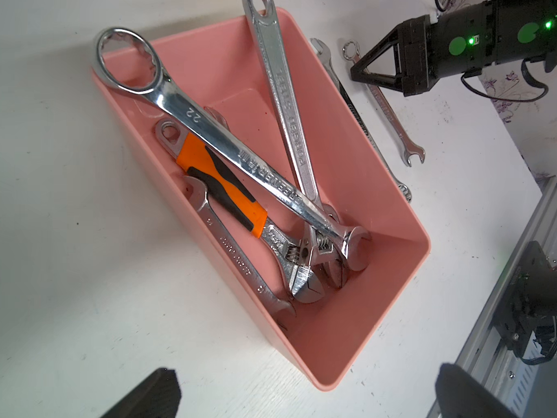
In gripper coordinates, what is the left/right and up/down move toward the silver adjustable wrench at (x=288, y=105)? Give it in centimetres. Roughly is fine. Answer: 2 cm to the left, 7 cm up
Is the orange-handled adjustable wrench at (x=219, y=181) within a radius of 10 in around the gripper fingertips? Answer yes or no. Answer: yes
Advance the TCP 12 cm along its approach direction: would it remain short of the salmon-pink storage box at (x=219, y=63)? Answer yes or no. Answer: yes
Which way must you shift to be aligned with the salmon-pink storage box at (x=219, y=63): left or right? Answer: left
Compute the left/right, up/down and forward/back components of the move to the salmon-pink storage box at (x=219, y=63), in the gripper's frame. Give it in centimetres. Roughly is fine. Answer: 8 cm to the left, 10 cm up, 20 cm forward
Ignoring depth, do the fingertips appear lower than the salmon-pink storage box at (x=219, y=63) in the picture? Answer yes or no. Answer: yes
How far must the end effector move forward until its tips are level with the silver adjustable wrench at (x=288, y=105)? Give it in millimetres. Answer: approx. 186 mm
